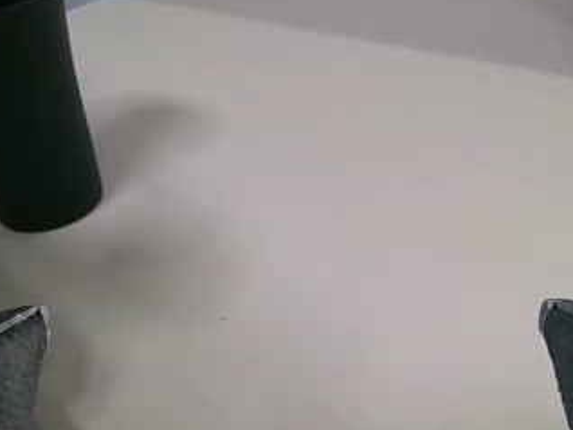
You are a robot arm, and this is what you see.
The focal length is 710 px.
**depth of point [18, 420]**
0.084 m

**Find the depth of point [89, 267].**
0.339 m

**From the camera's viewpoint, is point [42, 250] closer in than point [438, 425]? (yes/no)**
No

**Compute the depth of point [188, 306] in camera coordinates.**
0.301 m

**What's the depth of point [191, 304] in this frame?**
0.302 m

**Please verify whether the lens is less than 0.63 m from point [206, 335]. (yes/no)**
Yes

